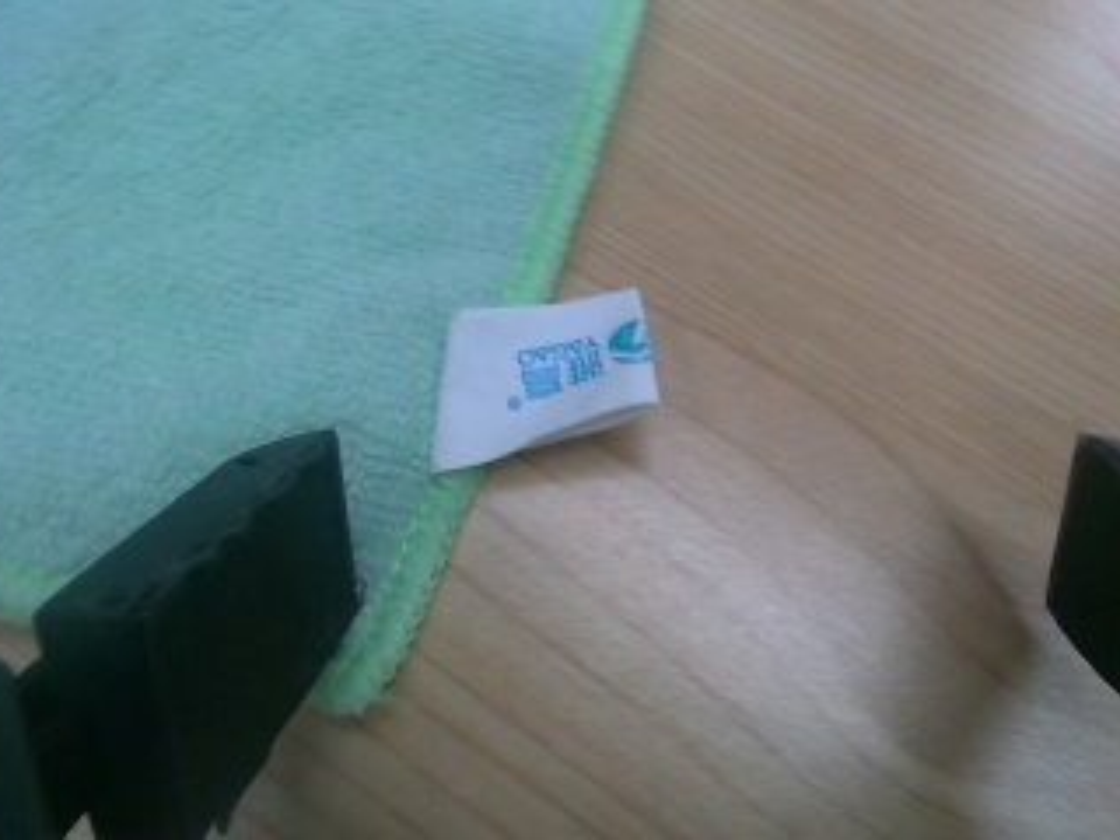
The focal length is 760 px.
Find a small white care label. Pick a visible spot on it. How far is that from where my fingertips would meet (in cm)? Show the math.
Where the fingertips would meet: at (692, 463), depth ~ 11.2 cm
Small white care label: at (547, 365), depth ~ 10.7 cm
Forward = object depth - fingertip depth = 10.7 - 11.2 = -0.5 cm
Right of the fingertips ~ -2.1 cm
Down from the fingertips ~ -1.4 cm
Total distance = sqrt(forward**2 + right**2 + down**2) = sqrt((-0.5)**2 + (-2.1)**2 + (-1.4)**2) = 2.6 cm
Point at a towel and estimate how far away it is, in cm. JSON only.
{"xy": [218, 183], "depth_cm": 12.3}
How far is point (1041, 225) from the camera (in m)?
0.13
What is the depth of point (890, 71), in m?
0.14
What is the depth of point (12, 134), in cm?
12.4
